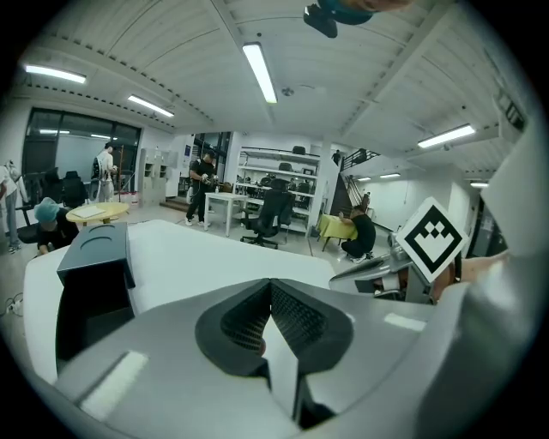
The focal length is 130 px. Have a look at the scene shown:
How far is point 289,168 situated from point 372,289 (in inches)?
123.55

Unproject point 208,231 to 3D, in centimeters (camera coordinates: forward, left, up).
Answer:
(243.9, 125.7, -29.6)

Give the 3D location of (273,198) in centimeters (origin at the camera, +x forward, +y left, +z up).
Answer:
(172.2, -3.2, 25.2)

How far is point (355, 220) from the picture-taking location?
2148mm

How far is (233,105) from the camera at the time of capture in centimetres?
246.7

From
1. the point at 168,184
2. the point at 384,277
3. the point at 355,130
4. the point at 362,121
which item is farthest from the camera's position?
the point at 168,184

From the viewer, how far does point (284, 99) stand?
2.107 m

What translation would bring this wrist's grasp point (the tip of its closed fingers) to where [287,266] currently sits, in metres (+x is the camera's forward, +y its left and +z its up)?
(0.272, -0.044, -0.098)

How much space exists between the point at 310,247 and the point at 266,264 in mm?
2377

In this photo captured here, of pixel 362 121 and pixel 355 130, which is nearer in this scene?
pixel 362 121

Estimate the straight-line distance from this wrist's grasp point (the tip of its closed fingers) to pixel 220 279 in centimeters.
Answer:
22.9

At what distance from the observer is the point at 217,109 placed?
2621mm

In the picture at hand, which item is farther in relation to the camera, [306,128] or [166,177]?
[166,177]

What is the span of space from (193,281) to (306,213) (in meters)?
3.081

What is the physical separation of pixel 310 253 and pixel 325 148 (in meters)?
2.633

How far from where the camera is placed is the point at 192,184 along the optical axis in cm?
232.1

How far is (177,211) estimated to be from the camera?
3.447 meters

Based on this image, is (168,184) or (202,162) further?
(168,184)

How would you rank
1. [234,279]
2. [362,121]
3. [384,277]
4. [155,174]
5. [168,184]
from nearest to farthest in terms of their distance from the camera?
[384,277] < [234,279] < [362,121] < [155,174] < [168,184]

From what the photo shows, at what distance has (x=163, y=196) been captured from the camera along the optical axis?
375.8 cm

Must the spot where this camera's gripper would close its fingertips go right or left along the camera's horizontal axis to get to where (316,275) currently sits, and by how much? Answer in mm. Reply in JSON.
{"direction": "right", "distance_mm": 126}

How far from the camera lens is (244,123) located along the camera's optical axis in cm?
330.1

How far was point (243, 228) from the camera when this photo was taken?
9.837ft

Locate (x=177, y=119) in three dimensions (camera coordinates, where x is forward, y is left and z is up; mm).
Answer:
(2966, 2959, 3095)

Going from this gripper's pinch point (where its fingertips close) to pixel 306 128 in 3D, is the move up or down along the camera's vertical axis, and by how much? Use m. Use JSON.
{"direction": "up", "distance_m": 2.482}

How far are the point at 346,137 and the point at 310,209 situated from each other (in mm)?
2242

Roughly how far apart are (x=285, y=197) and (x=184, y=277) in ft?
5.443
